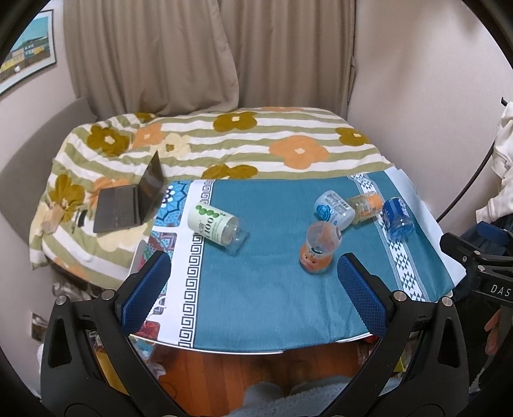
1. From the orange cup at (319, 248), in which camera directions and by how much does the open laptop at (128, 202) lie? Left/right, up/down, forward/back please. Give it in centimeters.
63.9 centimetres left, 5.2 centimetres up, 45.0 centimetres forward
2. Relative to the orange cup at (319, 248), which way is the blue cup at (398, 218) in the photo: right or left?
right
3. In terms of the image's left and right, which way does the white-blue cup at (333, 210) go to reach the green-white cup at (215, 227)?
left
